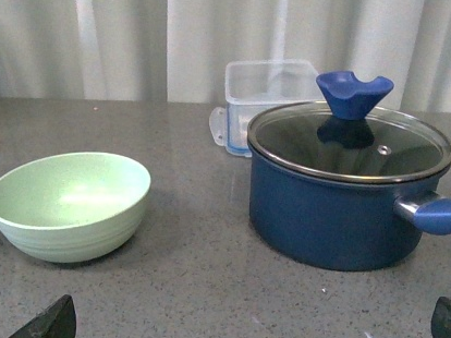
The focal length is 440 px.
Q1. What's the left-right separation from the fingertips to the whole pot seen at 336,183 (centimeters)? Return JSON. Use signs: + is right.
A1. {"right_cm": 8.0}

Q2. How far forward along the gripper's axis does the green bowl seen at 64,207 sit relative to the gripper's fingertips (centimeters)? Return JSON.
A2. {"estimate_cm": 28.4}

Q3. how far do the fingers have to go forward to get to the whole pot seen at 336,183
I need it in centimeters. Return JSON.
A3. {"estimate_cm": 19.8}

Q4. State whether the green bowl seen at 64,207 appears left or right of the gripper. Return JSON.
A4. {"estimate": "left"}

